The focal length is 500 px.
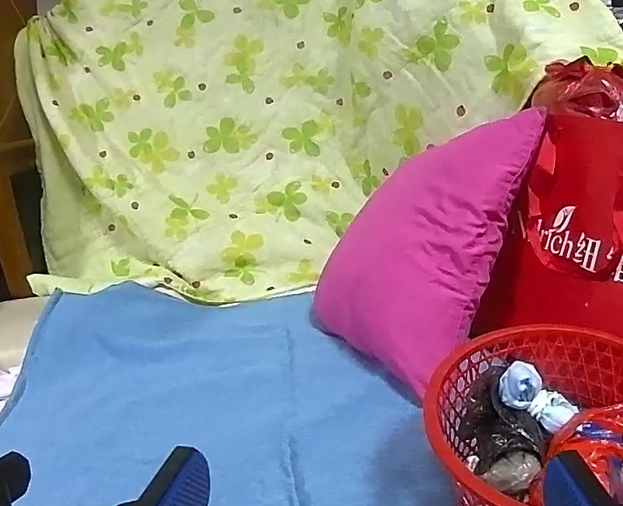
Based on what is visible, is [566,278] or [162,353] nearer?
[566,278]

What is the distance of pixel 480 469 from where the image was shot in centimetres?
32.1

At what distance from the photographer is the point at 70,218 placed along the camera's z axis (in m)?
1.274

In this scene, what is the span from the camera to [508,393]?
1.161 feet

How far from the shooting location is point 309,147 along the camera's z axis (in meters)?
1.248

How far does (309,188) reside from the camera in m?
1.226

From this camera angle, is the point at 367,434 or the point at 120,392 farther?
the point at 120,392

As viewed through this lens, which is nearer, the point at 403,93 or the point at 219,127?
the point at 403,93

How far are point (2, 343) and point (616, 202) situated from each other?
43.71 inches

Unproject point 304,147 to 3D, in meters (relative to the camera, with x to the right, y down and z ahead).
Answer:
(-0.022, -0.267, 1.249)

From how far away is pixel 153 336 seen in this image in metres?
0.876

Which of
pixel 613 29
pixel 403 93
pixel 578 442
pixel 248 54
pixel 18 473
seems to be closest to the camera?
pixel 18 473

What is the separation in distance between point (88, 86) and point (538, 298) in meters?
1.201

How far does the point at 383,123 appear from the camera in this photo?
1056mm

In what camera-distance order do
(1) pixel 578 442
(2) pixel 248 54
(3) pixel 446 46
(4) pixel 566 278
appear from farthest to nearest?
1. (2) pixel 248 54
2. (3) pixel 446 46
3. (4) pixel 566 278
4. (1) pixel 578 442

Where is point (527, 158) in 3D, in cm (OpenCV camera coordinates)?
(25.8, -12.0, 56.2)

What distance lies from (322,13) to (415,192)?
762 mm

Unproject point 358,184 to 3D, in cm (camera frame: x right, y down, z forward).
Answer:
(11.3, -16.8, 121.7)

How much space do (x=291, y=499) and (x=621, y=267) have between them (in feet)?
1.388

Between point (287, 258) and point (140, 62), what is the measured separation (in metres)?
0.666

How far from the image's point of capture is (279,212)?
1.216 metres

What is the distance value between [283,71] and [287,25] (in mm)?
125

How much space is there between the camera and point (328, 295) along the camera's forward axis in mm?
782
